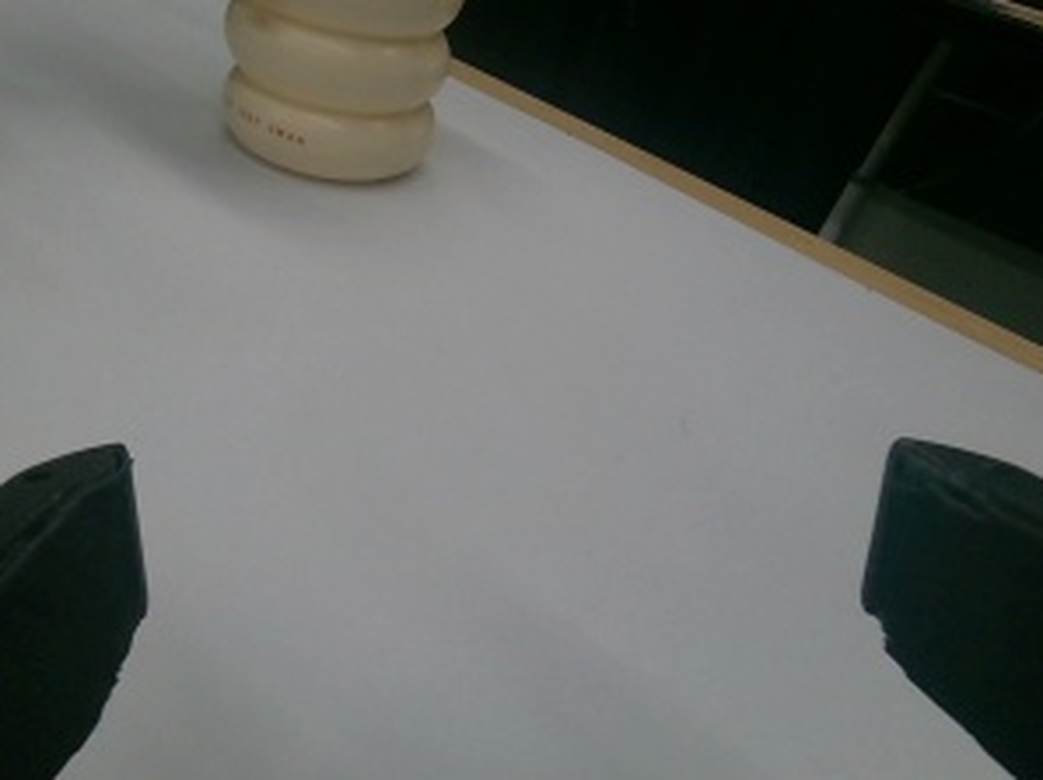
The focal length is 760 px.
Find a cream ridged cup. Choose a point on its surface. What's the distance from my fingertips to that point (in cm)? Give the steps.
Where the fingertips would meet: pixel (496, 463), depth ≈ 11.2 cm
Cream ridged cup: pixel (337, 78), depth ≈ 31.9 cm
Forward = object depth - fingertip depth = 31.9 - 11.2 = 20.7 cm
Right of the fingertips ≈ -5.0 cm
Down from the fingertips ≈ -15.0 cm
Distance = √(forward² + right² + down²) = √(20.7² + (-5.0)² + (-15.0)²) = 26.0 cm
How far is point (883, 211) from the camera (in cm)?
152.4
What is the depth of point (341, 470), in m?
0.218
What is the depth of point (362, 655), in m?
0.175
